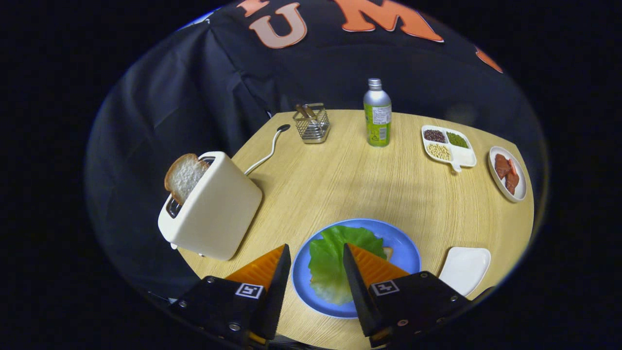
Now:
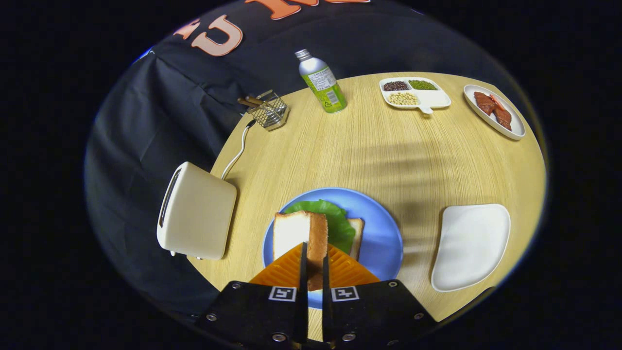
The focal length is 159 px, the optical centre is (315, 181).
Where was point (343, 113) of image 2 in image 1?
[385, 151]
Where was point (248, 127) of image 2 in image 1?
[280, 131]
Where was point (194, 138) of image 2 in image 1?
[214, 123]
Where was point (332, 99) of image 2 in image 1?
[381, 135]
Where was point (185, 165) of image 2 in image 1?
[220, 156]
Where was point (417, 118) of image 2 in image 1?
[446, 173]
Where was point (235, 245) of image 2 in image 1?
[248, 250]
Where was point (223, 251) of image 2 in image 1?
[233, 253]
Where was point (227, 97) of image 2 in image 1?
[260, 92]
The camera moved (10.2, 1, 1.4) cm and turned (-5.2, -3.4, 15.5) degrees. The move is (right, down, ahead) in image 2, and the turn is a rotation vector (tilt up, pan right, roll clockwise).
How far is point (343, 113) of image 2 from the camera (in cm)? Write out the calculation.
Same point in image 1: (385, 151)
Lens distortion: too large to triangulate
Depth ~ 34.9 cm
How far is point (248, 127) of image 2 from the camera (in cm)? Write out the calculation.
Same point in image 1: (280, 131)
Lens distortion: too large to triangulate
Depth ~ 55.2 cm
